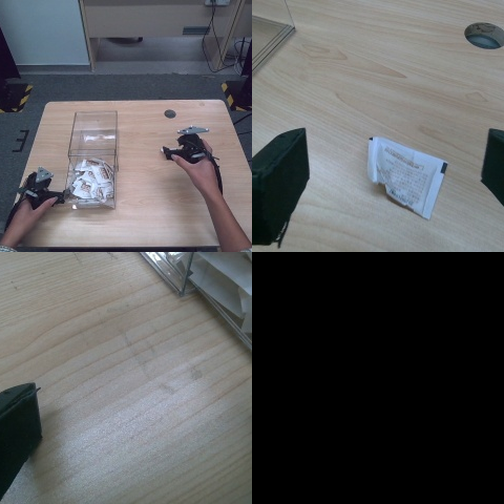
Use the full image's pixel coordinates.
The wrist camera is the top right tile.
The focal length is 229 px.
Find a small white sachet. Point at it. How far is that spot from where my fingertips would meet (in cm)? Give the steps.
Where the fingertips would meet: pixel (393, 139), depth ≈ 11.2 cm
Small white sachet: pixel (405, 176), depth ≈ 17.2 cm
Ahead = object depth - fingertip depth = 17.2 - 11.2 = 6.0 cm
Right of the fingertips ≈ 1.4 cm
Down from the fingertips ≈ 3.1 cm
Straight-line distance = √(ahead² + right² + down²) = √(6.0² + 1.4² + 3.1²) = 6.9 cm
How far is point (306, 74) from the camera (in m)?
0.249
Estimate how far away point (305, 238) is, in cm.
16.4
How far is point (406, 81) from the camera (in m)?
0.239
